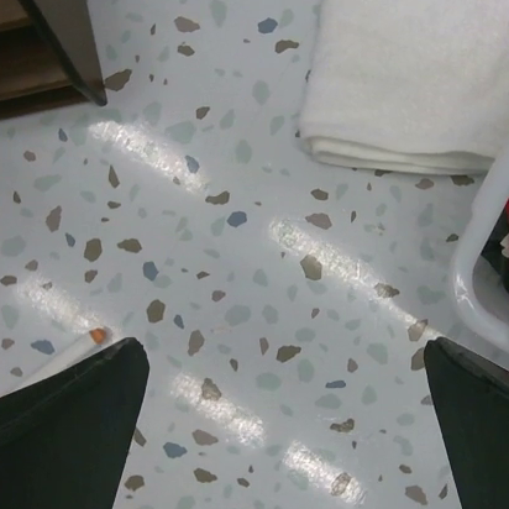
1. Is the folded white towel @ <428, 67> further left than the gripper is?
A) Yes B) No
B)
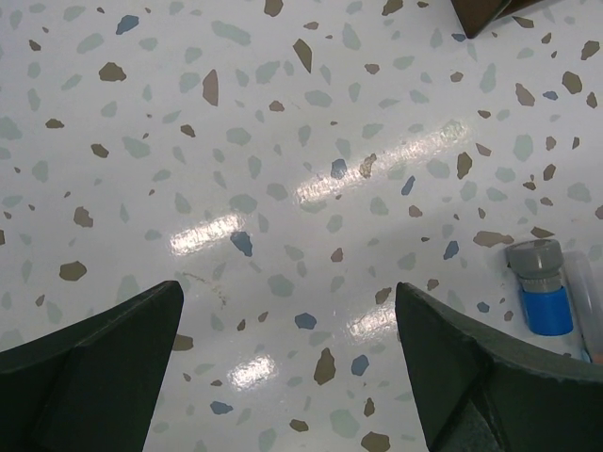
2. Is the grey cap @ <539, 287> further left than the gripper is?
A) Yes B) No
B)
